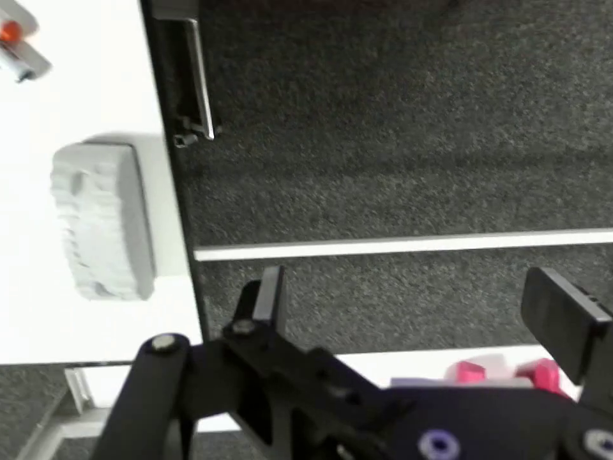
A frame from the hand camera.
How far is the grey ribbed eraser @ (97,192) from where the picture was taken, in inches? 13.0 in.
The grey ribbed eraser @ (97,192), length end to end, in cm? 12.8 cm.
